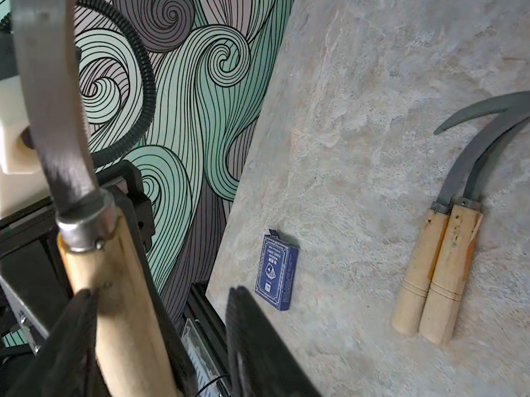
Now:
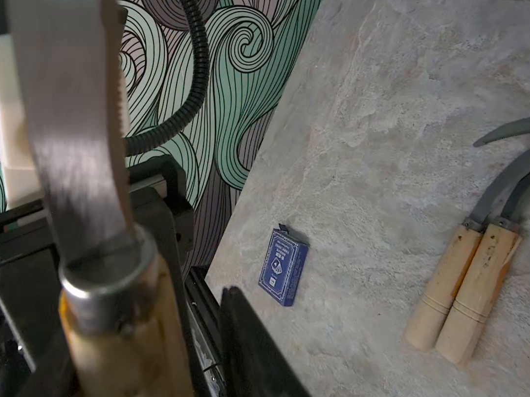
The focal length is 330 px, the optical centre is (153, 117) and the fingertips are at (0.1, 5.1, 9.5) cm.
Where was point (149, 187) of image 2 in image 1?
[113, 185]
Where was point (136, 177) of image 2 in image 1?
[104, 178]
